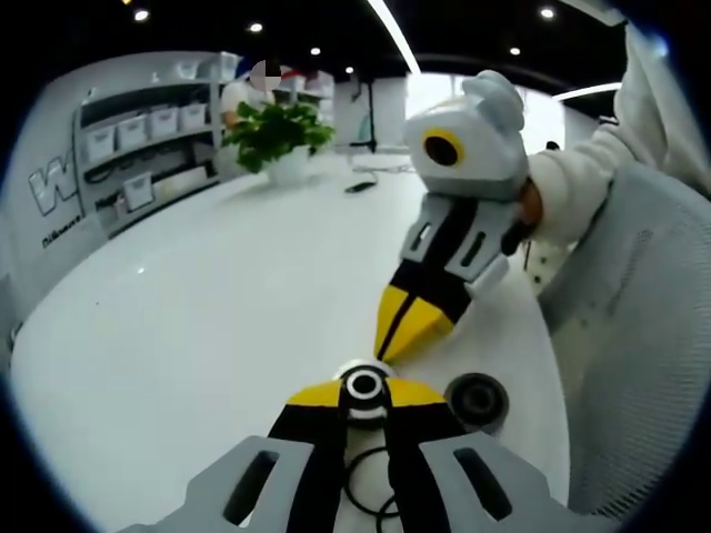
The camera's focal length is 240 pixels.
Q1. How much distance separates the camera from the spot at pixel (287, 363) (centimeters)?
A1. 16

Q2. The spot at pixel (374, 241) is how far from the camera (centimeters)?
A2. 32

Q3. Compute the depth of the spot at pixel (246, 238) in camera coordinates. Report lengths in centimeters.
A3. 35

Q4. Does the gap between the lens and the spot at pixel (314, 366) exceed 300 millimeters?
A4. No.

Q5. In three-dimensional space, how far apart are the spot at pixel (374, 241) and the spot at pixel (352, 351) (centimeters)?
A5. 19

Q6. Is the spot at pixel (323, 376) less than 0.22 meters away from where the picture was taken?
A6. Yes.

